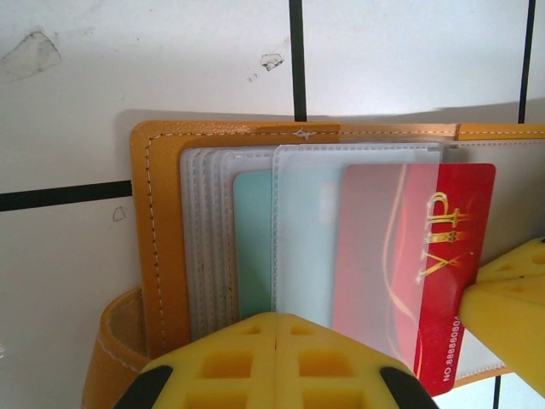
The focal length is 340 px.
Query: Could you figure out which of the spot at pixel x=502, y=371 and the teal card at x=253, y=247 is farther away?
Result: The spot at pixel x=502, y=371
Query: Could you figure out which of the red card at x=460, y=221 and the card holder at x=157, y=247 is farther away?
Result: The red card
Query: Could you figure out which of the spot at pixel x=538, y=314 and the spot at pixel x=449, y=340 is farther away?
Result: The spot at pixel x=449, y=340
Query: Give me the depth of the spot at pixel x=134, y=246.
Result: 8.5cm
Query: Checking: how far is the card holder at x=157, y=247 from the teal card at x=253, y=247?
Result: 2.3cm
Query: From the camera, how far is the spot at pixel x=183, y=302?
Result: 8.6cm
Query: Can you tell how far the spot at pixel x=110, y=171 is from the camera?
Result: 8.0cm
